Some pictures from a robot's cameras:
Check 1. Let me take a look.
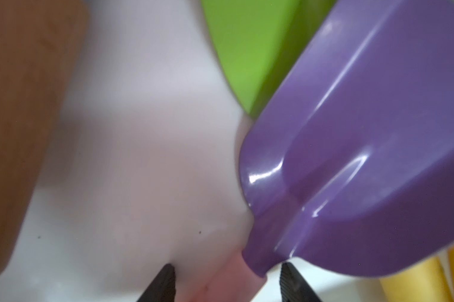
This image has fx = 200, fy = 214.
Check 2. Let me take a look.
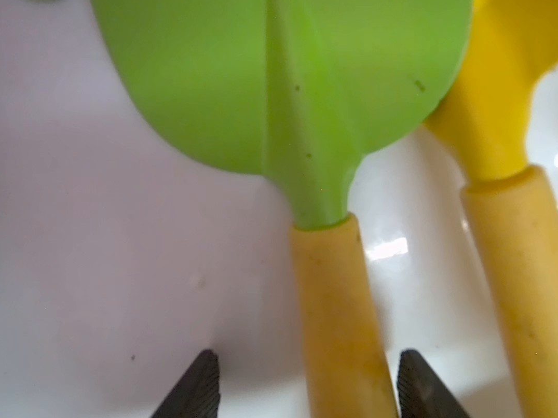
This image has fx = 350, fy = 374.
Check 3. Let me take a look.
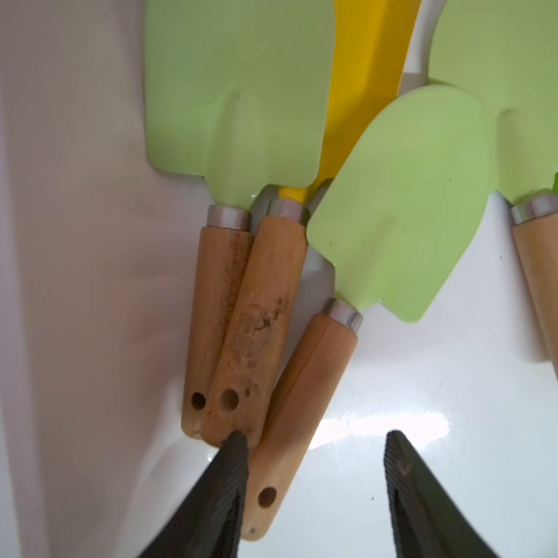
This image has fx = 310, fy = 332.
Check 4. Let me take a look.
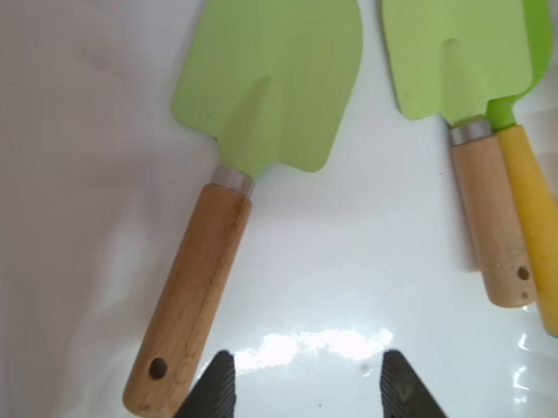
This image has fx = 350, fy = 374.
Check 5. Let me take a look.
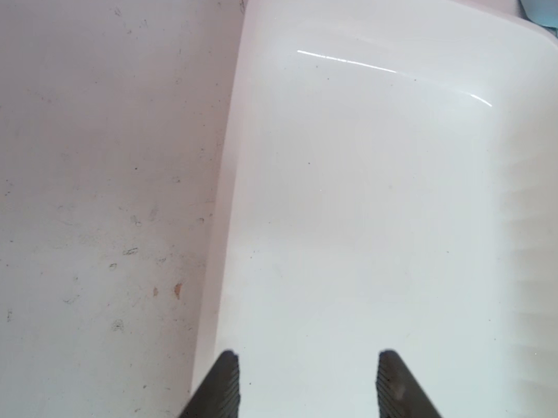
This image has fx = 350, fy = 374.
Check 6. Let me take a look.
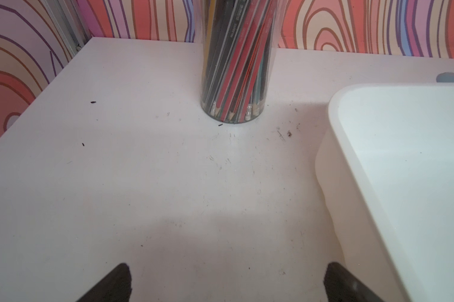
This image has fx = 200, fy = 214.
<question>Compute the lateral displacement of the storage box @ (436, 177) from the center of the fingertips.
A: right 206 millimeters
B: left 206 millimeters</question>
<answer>A: right 206 millimeters</answer>
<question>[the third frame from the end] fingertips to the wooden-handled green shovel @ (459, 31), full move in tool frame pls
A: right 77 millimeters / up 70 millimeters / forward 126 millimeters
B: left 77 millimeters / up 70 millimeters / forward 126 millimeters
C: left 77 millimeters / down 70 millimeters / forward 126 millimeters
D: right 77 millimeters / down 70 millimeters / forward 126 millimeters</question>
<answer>A: right 77 millimeters / up 70 millimeters / forward 126 millimeters</answer>
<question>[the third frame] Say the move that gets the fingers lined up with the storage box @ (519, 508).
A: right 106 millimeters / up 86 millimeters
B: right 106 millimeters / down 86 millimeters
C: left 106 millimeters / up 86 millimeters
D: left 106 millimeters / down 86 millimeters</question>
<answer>B: right 106 millimeters / down 86 millimeters</answer>
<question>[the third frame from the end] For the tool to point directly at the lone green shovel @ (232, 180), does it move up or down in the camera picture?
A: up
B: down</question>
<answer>A: up</answer>
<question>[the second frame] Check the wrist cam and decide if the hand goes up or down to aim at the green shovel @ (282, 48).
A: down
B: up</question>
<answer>B: up</answer>
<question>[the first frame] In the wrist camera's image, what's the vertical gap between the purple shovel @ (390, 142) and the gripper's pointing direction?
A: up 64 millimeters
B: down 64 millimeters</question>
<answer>A: up 64 millimeters</answer>
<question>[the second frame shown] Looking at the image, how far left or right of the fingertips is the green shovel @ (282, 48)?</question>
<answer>left 5 millimeters</answer>
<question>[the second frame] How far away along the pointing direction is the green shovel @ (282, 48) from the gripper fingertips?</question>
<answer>8 millimeters</answer>
